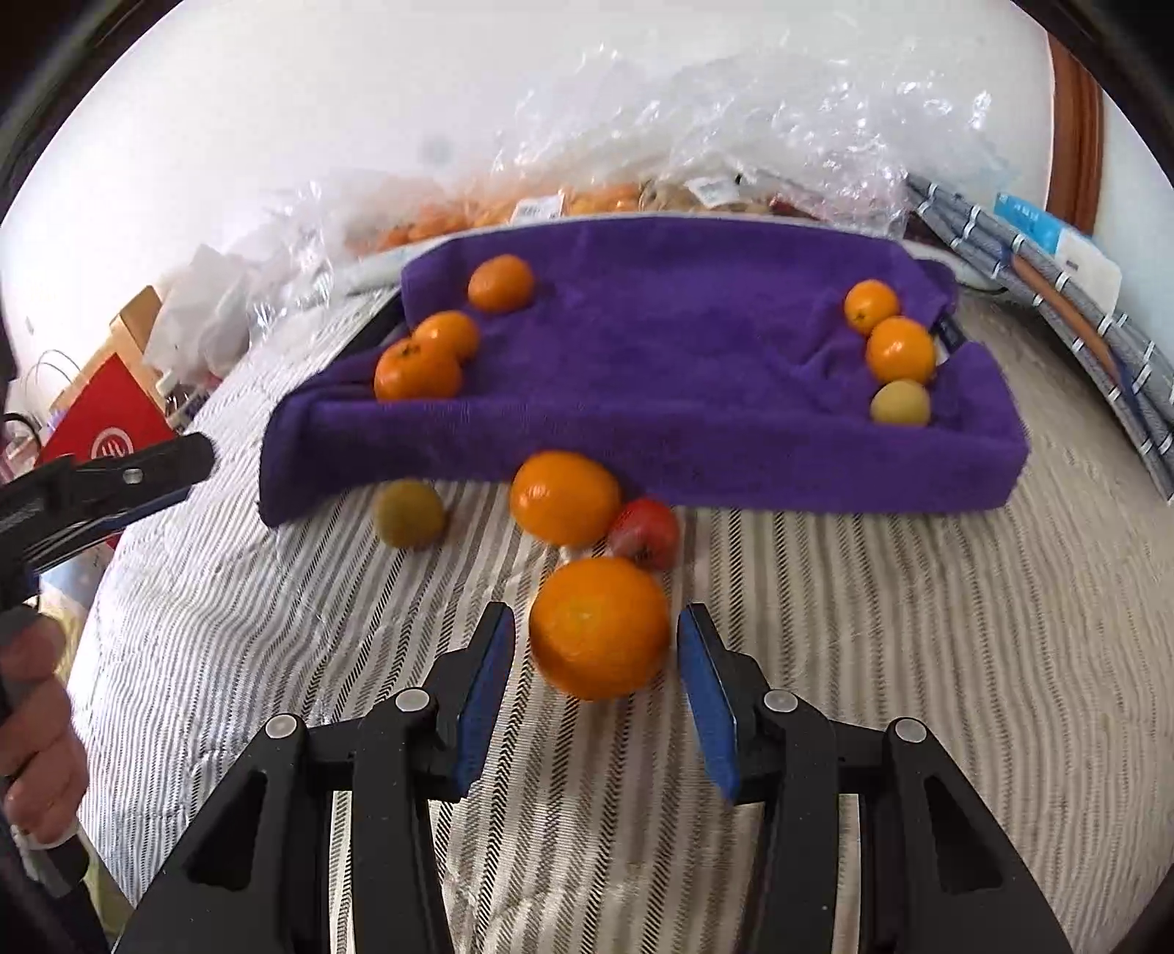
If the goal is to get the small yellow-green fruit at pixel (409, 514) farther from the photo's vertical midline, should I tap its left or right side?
right
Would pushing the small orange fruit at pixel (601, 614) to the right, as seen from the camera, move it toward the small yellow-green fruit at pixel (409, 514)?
no
